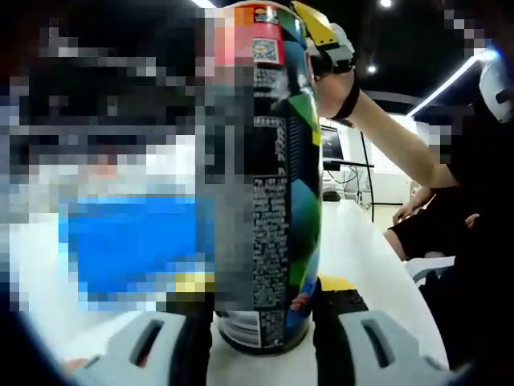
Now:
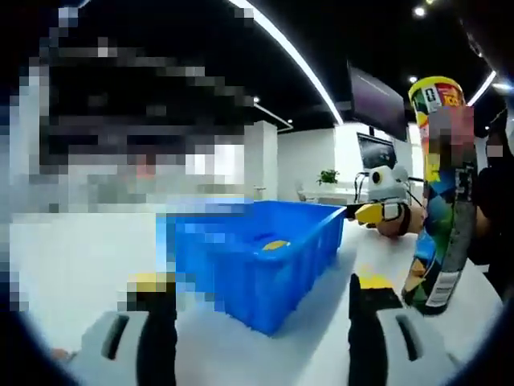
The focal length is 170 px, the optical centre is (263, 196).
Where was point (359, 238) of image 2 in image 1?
hidden
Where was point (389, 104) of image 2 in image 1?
hidden
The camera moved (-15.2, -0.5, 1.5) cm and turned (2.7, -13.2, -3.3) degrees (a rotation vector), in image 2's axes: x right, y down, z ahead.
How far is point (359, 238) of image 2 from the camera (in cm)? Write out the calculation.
Same point in image 1: hidden, so can't triangulate
Estimated depth ≈ 30.5 cm
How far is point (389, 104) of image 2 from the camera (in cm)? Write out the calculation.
Same point in image 1: hidden, so can't triangulate
Estimated depth ≈ 76.0 cm
